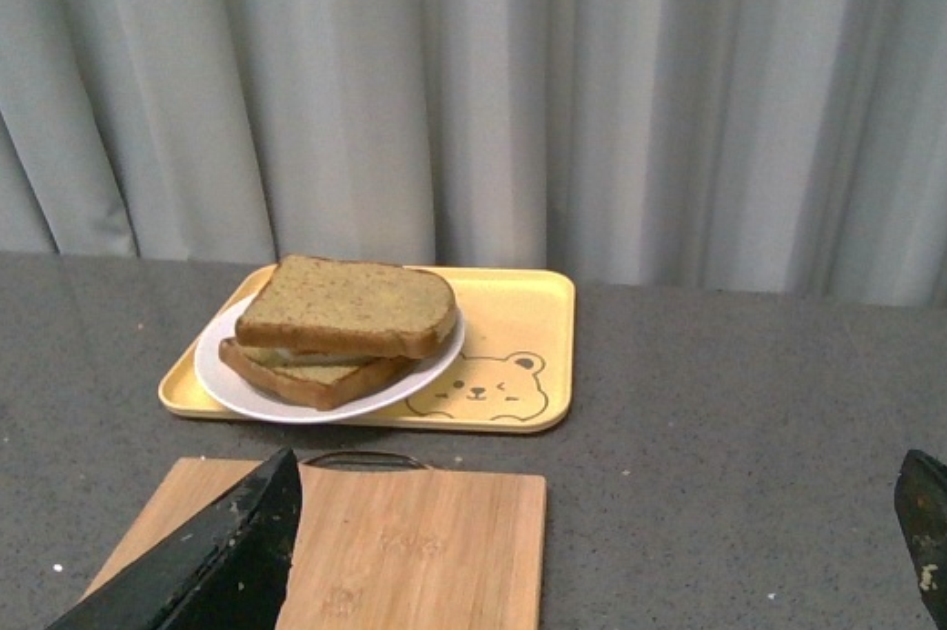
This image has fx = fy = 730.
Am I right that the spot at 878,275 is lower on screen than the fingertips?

no

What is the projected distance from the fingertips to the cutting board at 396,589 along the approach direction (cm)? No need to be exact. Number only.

18

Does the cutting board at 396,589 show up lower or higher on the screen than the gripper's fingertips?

lower

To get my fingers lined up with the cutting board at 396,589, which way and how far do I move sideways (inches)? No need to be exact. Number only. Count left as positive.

3

